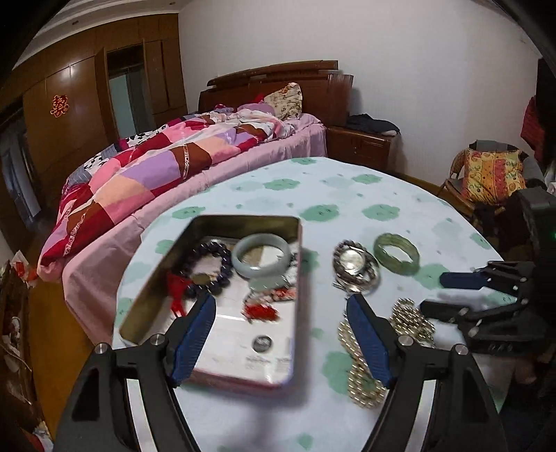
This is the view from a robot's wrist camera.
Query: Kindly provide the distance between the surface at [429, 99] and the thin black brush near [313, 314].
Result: I can't tell, because I don't see any thin black brush.
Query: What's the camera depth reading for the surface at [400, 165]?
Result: ~164.2 cm
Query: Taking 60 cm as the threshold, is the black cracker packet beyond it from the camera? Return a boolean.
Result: This photo doesn't show any black cracker packet.
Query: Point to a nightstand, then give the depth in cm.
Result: [361, 146], 142.3 cm
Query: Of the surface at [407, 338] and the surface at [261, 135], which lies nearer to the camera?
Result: The surface at [407, 338]
